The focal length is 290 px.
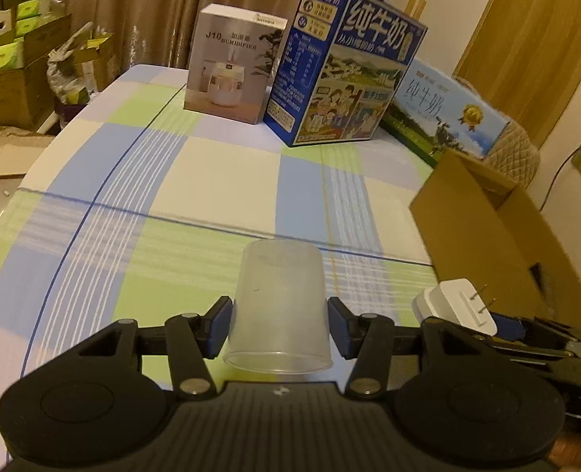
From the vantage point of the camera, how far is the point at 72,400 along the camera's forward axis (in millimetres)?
43

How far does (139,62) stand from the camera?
47.53 inches

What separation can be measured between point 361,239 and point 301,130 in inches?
8.00

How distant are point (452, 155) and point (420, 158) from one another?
0.275m

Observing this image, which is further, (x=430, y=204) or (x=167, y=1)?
(x=167, y=1)

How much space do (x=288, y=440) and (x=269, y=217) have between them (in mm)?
312

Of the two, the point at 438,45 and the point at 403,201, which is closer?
the point at 403,201

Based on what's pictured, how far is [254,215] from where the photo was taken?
0.345 metres

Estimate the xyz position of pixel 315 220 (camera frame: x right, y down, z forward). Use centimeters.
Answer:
(3.2, -1.9, 37.3)

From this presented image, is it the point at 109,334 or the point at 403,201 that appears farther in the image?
the point at 403,201

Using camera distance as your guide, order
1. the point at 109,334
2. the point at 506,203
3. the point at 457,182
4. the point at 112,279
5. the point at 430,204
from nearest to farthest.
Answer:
the point at 109,334
the point at 112,279
the point at 457,182
the point at 430,204
the point at 506,203

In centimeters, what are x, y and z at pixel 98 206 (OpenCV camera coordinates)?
(-21.7, -3.3, 27.8)

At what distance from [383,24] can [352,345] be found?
454 millimetres

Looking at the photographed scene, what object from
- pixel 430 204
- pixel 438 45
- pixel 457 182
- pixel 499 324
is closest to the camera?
pixel 499 324

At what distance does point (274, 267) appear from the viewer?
138 millimetres

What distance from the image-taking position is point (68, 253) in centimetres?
23.0

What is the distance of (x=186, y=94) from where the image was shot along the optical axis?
43.2 cm

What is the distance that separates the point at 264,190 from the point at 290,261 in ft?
0.828

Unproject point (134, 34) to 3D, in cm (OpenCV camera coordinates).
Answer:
(-79.8, -104.7, 107.5)

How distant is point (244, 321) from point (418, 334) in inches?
2.88

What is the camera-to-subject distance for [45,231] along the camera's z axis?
0.761 ft

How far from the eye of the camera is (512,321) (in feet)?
0.574

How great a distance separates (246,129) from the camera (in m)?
0.465
